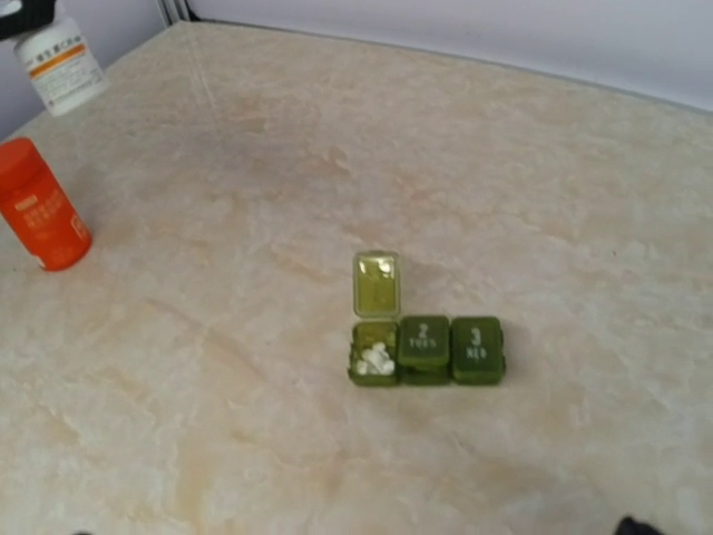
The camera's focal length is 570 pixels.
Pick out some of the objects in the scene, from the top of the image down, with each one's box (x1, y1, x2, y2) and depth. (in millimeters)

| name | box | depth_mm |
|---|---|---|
| orange bottle | [0, 138, 91, 271] | 407 |
| green pill box | [348, 251, 400, 387] | 345 |
| green pill box | [451, 317, 506, 386] | 311 |
| white pill | [381, 360, 395, 376] | 322 |

